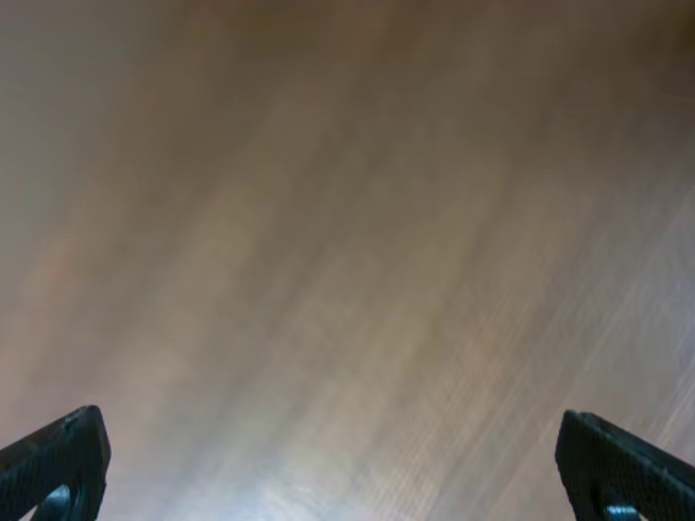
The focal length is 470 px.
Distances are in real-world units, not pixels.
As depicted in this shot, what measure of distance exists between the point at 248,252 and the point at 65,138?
0.210 m

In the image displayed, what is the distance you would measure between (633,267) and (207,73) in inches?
13.60

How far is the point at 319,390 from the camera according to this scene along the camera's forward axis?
1.031 ft

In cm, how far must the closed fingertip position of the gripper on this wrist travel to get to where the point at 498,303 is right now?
21.9

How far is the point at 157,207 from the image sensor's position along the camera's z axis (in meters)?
0.378

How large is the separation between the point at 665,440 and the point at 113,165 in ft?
1.438

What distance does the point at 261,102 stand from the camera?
36.9 cm

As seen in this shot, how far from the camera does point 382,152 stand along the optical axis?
33.3 cm

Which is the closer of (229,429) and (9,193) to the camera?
(229,429)

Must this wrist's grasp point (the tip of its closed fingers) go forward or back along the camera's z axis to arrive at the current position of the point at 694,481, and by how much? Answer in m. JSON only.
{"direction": "back", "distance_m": 0.030}

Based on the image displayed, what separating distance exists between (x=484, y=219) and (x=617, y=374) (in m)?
0.119

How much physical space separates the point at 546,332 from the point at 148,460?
28.9 centimetres

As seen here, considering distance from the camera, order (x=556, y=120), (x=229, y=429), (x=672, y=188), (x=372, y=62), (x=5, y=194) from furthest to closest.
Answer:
(x=5, y=194) > (x=372, y=62) > (x=229, y=429) > (x=556, y=120) > (x=672, y=188)

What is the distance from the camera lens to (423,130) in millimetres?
328

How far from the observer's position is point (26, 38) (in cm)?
35.4

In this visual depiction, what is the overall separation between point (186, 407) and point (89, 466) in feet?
0.885

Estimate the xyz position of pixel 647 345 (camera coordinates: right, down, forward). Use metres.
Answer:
(0.171, 0.048, 0.266)

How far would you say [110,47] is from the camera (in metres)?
0.408

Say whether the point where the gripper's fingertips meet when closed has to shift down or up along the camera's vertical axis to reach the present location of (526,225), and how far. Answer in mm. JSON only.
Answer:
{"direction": "up", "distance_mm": 57}

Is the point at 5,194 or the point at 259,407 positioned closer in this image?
the point at 259,407

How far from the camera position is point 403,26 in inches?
13.66

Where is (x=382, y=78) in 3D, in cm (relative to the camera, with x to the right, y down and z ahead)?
(2.6, -13.3, 34.4)

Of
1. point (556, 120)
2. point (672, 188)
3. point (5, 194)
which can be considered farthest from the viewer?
point (5, 194)

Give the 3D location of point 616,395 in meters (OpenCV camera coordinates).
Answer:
(0.152, 0.077, 0.266)

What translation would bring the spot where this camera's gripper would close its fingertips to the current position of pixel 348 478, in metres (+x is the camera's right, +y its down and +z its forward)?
(0.001, 0.104, 0.203)

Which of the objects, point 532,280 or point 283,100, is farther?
point 283,100

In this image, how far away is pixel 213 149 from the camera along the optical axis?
0.373m
